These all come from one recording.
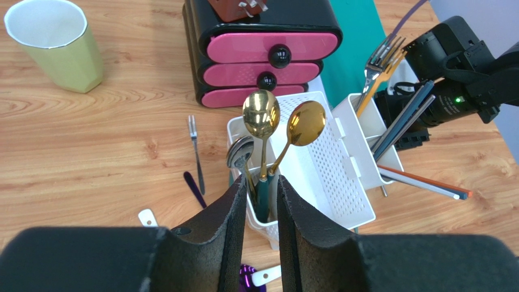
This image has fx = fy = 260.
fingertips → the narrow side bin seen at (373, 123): 281 mm
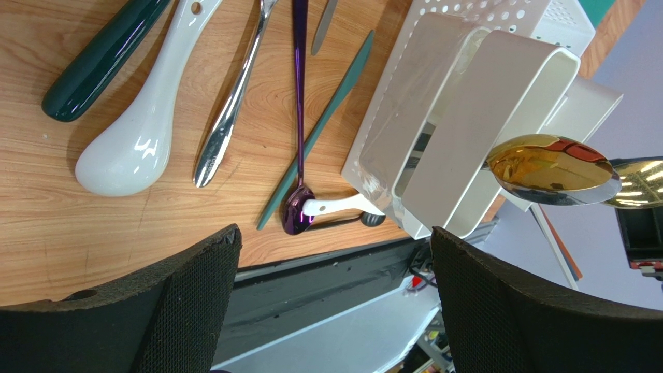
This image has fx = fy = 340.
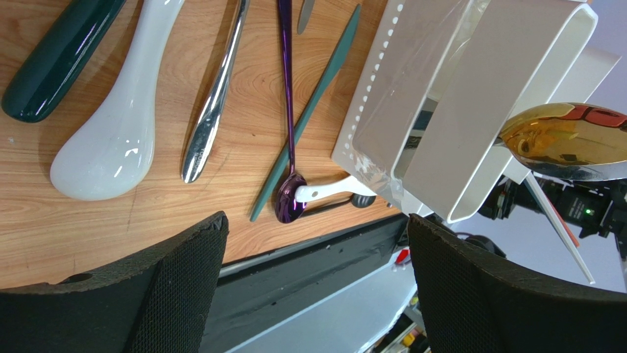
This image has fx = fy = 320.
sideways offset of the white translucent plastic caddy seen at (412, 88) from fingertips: right: 59 mm
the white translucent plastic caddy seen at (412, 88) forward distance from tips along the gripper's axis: 91 mm
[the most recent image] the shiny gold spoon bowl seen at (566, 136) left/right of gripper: right
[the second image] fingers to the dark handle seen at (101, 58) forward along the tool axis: 63 mm
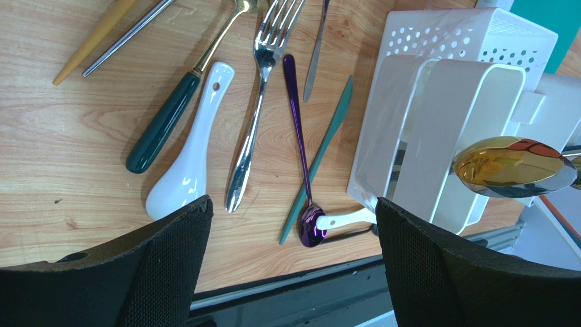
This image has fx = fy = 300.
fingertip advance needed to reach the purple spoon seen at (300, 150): 117 mm
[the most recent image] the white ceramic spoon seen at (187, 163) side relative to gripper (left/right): left
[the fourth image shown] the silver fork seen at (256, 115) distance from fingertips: 124 mm
